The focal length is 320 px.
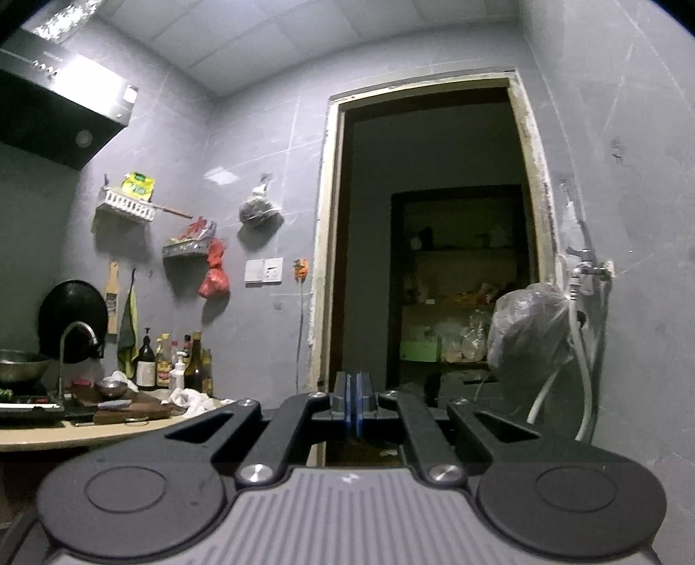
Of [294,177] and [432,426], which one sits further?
[294,177]

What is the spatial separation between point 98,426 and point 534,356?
1098 millimetres

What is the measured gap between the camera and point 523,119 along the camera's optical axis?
2.837 ft

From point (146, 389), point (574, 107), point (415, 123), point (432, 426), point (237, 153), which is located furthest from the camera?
point (415, 123)

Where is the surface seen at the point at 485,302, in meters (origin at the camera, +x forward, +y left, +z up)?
(1.963, -0.873, -0.021)

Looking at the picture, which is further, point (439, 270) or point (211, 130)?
point (439, 270)

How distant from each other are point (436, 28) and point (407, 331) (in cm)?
184.7

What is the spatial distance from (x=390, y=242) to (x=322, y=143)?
1.161m

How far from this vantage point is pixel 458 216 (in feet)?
7.148

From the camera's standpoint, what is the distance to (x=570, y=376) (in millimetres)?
662

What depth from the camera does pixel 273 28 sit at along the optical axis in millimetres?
1082

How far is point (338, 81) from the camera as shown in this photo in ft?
3.902

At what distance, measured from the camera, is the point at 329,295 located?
3.582 feet

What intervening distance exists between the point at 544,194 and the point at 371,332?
5.006 ft

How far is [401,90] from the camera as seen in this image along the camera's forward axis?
1066 millimetres

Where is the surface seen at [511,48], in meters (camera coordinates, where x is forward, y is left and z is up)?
(0.891, -0.656, 1.027)

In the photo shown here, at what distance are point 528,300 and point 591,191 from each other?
37.9cm

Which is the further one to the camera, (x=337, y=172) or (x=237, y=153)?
(x=237, y=153)

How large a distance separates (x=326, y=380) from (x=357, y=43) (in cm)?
151.3

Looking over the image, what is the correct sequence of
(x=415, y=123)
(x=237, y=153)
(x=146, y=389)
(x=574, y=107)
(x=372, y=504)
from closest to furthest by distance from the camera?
(x=372, y=504) → (x=574, y=107) → (x=146, y=389) → (x=237, y=153) → (x=415, y=123)

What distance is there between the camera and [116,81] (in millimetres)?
619

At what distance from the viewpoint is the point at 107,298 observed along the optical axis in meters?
1.024

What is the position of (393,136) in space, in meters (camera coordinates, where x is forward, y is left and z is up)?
(2.107, -0.305, 1.175)
